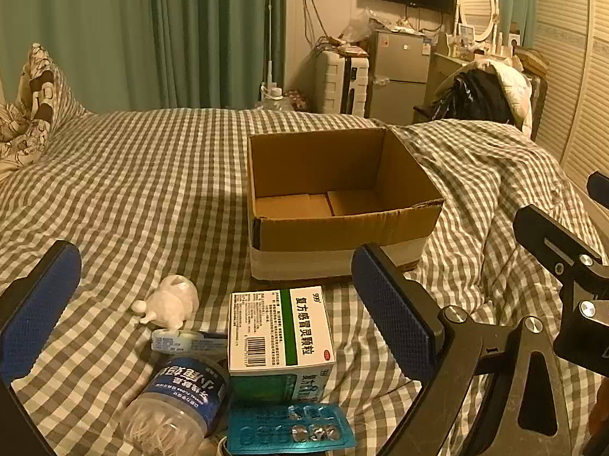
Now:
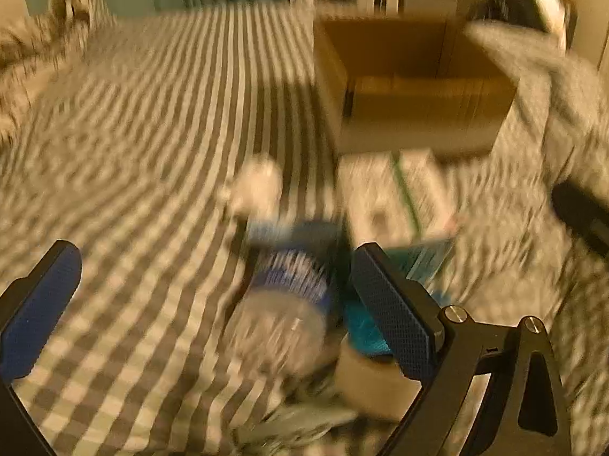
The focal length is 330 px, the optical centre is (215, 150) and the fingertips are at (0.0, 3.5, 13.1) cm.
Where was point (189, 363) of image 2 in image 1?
[84, 439]
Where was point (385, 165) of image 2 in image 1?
[274, 297]
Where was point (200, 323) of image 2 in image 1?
[101, 411]
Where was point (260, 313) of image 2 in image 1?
[152, 411]
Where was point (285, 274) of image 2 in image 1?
[173, 384]
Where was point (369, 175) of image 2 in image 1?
[255, 306]
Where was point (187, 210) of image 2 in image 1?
[106, 316]
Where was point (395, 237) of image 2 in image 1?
[271, 362]
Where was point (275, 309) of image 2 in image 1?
[163, 410]
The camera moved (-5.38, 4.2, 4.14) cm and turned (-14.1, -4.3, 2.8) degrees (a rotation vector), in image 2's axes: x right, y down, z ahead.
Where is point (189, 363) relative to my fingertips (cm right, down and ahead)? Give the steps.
Match in image 1: (84, 439)
Lens distortion: too large to triangulate
Estimated depth ≈ 15.6 cm
Right of the camera ≈ -1.4 cm
Down from the camera ≈ 11.9 cm
From the fingertips = (right, down, depth) - fingertips = (-1.4, 11.9, 15.6) - (0.0, 3.5, 13.1) = (-1.4, 8.4, 2.5) cm
If I closed now, would that point be between the fingertips? no
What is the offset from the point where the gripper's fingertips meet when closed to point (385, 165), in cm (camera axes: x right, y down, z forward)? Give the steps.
Match in image 1: (274, 297)
Lens distortion: too large to triangulate
Estimated depth ≈ 22.2 cm
Right of the camera ≈ 12.7 cm
Down from the camera ≈ 1.1 cm
From the fingertips = (right, down, depth) - fingertips = (12.7, 1.1, 22.2) - (0.0, 3.5, 13.1) = (12.7, -2.4, 9.1) cm
If I closed now, would that point be between the fingertips? no
